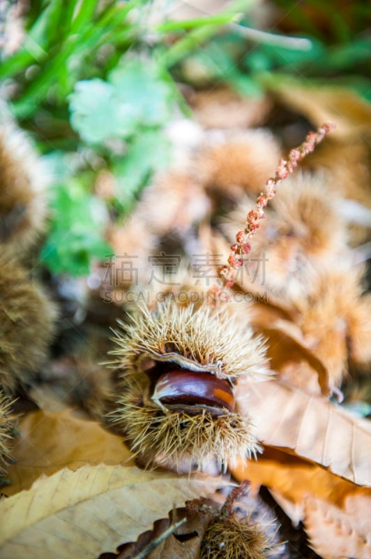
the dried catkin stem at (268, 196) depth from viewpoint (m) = 0.226
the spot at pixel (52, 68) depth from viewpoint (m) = 0.295
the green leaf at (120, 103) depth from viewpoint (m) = 0.304
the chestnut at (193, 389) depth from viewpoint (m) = 0.227
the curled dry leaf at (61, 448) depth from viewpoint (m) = 0.237
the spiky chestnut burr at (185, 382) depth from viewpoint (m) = 0.228
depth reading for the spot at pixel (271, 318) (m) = 0.268
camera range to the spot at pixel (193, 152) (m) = 0.336
